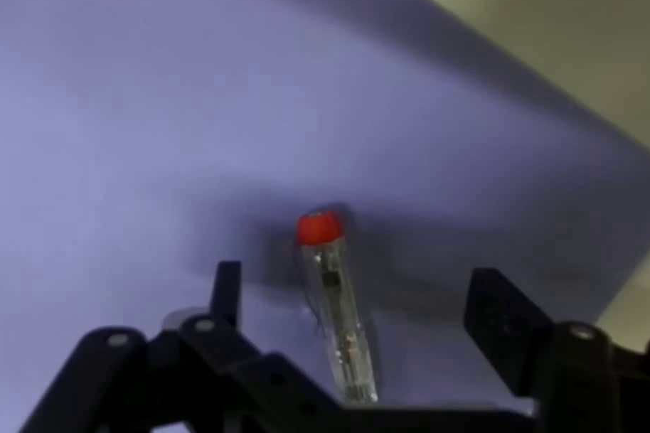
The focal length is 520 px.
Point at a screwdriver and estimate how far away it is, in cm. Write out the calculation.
Position in the image: (340, 306)
Endpoints: (315, 314), (356, 304)
Span in the image = sqrt((356 - 315)**2 + (314 - 304)**2) = 42 px
True span ~ 1.5 cm
Depth = focal length * true span / span in the image = 520 * 1.5 / 42 = 18.6 cm
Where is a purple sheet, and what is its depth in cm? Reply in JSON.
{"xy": [53, 150], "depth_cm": 18.0}
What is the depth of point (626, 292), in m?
0.189
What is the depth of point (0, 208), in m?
0.184
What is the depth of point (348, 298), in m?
0.180
